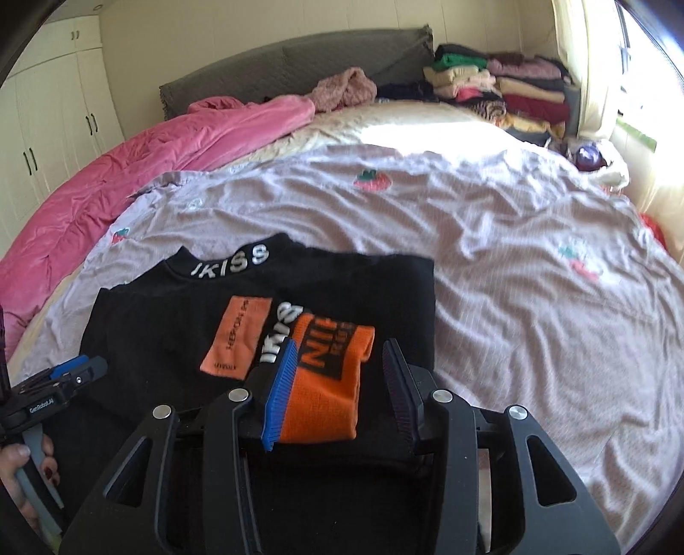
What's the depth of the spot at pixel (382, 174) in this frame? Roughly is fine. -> 37 cm
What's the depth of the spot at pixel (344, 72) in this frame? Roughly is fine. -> 123 cm
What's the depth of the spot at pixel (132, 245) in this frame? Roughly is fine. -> 37 cm
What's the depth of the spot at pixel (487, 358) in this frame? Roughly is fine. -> 15 cm
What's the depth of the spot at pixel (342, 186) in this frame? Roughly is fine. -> 36 cm
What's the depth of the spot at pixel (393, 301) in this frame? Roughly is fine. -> 18 cm
